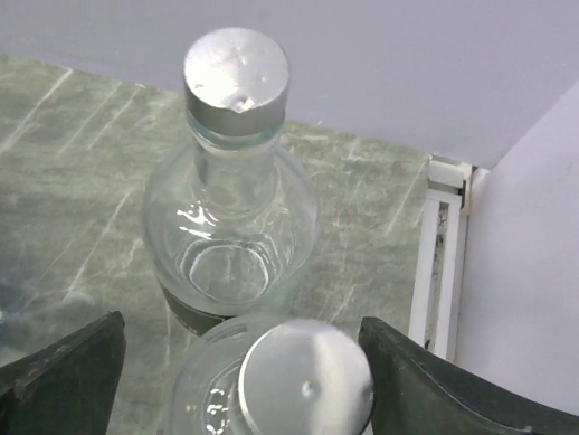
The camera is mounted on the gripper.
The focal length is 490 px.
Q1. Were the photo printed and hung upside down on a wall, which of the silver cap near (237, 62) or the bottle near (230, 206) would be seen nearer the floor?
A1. the silver cap

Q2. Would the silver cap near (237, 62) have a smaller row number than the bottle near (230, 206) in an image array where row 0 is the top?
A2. yes

